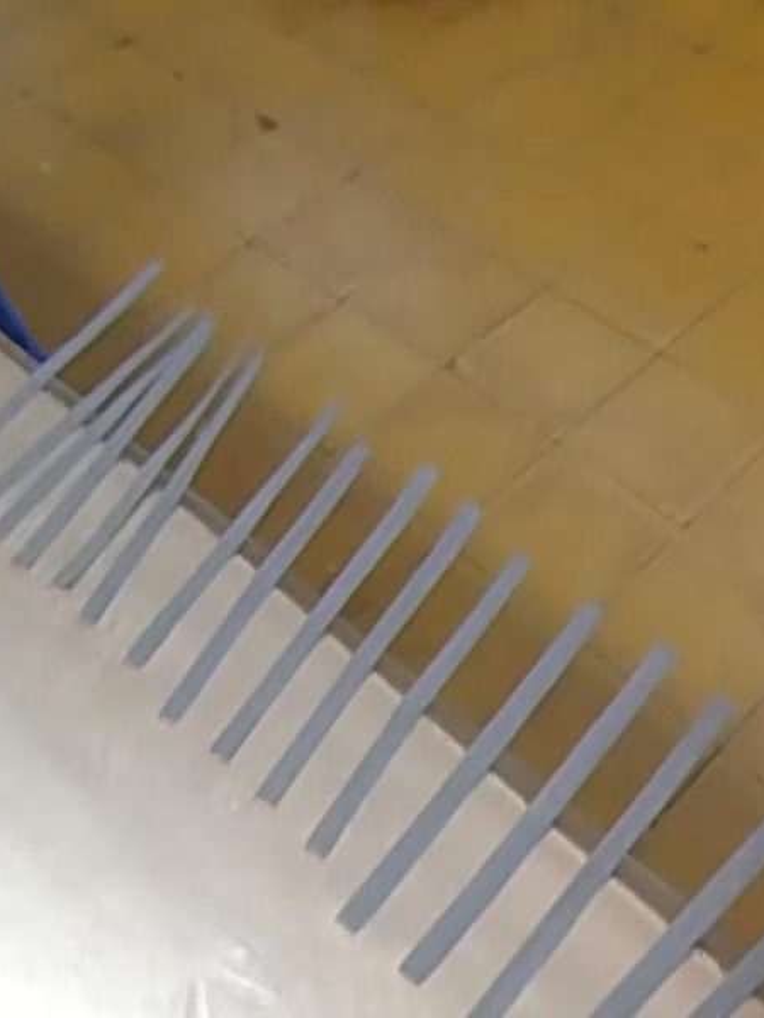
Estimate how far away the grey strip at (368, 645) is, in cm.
42.1
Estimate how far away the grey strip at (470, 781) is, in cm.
38.7
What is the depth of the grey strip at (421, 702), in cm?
41.2
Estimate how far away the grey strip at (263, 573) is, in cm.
44.1
